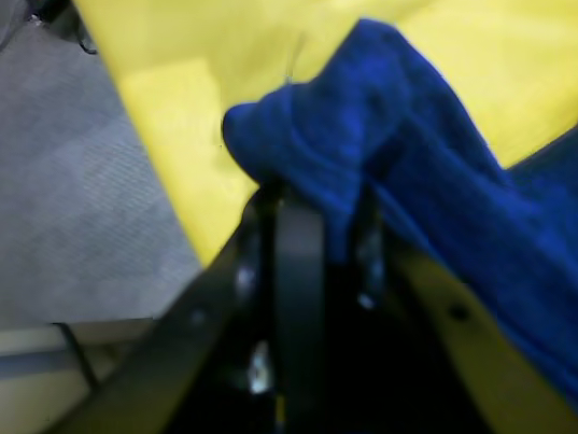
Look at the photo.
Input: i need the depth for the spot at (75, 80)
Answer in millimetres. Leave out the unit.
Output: 1081
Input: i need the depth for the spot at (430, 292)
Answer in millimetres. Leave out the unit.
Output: 86
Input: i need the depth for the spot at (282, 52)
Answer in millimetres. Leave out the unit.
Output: 186
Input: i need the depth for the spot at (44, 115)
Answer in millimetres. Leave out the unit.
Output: 1122
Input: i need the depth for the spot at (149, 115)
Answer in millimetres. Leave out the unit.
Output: 215
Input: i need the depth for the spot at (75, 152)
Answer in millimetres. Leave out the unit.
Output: 1085
